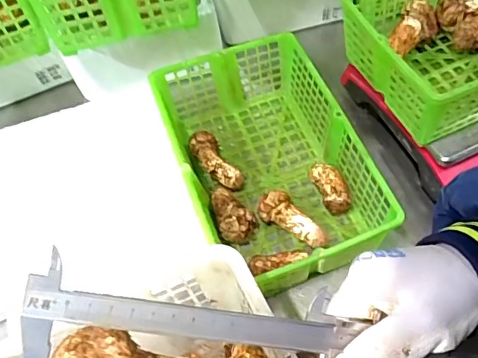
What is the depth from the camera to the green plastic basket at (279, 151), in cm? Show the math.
Edges: (207, 53), (333, 270)
True span across the view ≈ 33.8 cm
Span in pixels = √((333 − 207)² + (270 − 53)²) = 251 px
Focal length ≈ 480 px
Depth = focal length × true span ÷ span in pixels = 480 × 33.8 ÷ 251 = 64.6 cm
